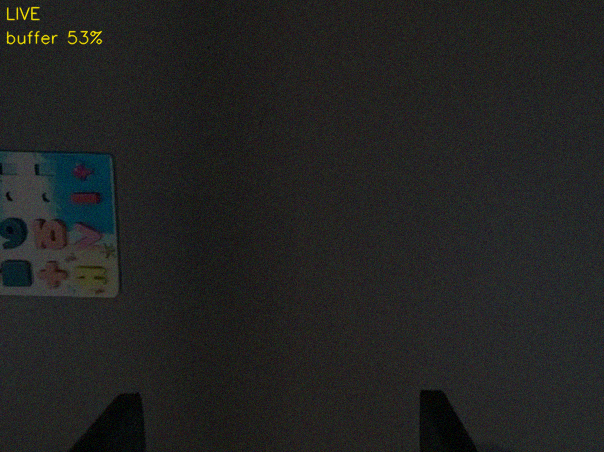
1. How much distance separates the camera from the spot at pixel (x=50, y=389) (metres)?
0.622
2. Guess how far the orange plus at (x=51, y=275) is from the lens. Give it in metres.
0.591
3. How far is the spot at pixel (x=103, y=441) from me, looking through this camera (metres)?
0.114
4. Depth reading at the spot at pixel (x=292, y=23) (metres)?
0.531
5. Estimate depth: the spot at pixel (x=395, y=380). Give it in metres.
0.600
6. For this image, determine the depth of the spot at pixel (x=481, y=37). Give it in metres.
0.523
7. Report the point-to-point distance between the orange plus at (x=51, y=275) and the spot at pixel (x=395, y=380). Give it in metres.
0.453
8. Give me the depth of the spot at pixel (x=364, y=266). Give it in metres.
0.576
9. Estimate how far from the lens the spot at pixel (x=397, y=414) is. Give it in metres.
0.608
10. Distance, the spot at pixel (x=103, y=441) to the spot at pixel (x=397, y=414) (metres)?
0.558
